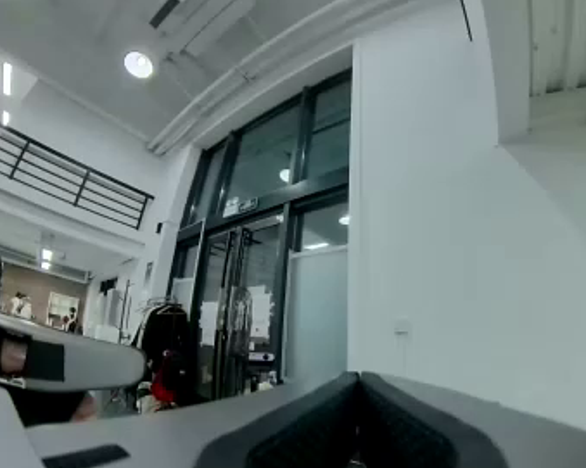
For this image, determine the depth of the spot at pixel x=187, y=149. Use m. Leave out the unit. 5.34
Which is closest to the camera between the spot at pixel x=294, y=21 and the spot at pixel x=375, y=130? spot at pixel x=375, y=130
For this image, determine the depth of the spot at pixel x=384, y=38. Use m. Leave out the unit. 2.56
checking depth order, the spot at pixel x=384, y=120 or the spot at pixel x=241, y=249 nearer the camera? spot at pixel x=384, y=120
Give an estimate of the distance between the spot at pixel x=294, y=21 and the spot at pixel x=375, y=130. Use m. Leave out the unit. 2.78
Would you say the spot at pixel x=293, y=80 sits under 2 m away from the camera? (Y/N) N
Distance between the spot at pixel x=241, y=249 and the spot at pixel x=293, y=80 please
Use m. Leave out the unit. 2.55
